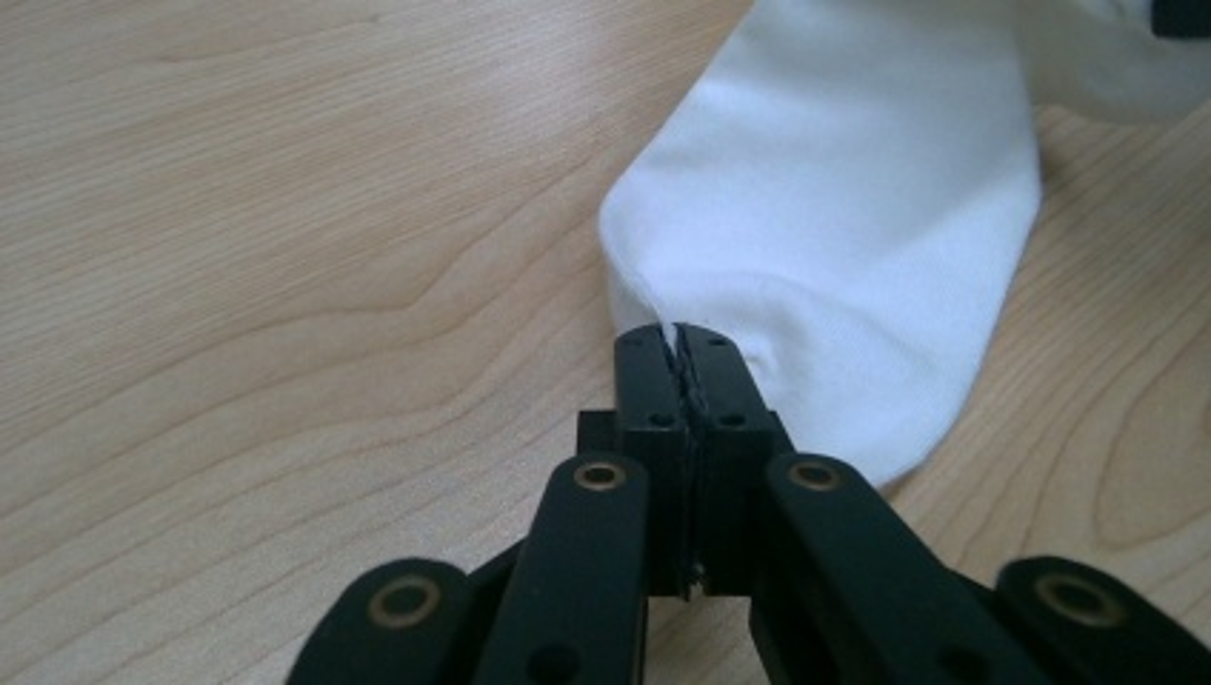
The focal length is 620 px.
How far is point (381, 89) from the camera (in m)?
0.17
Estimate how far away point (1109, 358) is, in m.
0.13
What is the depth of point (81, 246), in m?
0.14
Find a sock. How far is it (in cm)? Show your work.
Position in the image: (821, 206)
Edges: (695, 86), (1004, 292)
Size in the image = √((1004 - 695)² + (292 - 86)²) = 371 px
Physical size ≈ 8.4 cm
Depth = focal length · physical size / size in the image = 620 · 8.4 / 371 = 14.0 cm
